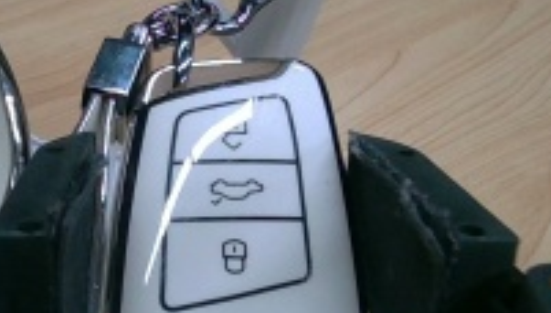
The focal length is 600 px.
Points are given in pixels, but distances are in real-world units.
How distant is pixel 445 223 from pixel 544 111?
0.967ft

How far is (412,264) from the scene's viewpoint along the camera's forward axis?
83 millimetres

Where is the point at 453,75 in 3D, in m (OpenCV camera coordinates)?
(0.095, -0.044, 0.347)

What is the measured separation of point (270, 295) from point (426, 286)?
22 millimetres

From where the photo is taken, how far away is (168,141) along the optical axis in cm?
9.7

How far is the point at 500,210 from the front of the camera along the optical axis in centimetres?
29.0

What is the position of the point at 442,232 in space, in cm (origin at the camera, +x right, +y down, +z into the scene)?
(2.0, 0.9, 7.8)

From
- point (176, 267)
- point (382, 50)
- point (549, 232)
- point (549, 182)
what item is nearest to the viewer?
point (176, 267)

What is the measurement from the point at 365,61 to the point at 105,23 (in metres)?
0.14

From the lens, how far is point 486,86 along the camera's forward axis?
34.8cm

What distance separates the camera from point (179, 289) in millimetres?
87

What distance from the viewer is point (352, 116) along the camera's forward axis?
305 millimetres

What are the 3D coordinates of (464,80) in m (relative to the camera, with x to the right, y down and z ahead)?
(0.100, -0.041, 0.346)

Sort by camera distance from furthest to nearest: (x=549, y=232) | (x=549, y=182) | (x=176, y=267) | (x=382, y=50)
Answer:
(x=382, y=50) > (x=549, y=182) > (x=549, y=232) > (x=176, y=267)

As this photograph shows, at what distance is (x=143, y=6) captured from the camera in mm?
320

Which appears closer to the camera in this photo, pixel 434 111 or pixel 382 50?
pixel 434 111

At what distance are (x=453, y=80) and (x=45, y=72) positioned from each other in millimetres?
216

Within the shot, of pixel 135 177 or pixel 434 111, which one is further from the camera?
pixel 434 111

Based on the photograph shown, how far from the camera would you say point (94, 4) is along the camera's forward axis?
12.26 inches

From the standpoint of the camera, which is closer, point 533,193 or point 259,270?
point 259,270

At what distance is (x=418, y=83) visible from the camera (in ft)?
1.10

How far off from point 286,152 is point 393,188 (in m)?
0.02
